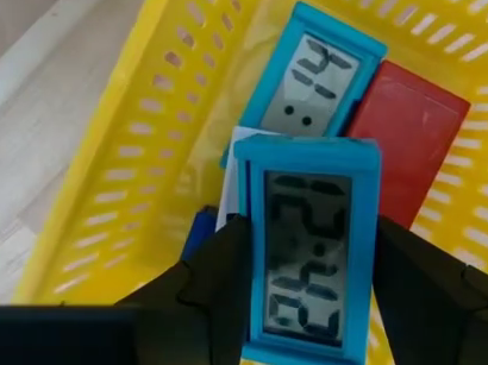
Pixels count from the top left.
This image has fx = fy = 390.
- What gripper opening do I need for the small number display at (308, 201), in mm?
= 21
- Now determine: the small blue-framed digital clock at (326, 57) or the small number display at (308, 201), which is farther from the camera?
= small blue-framed digital clock
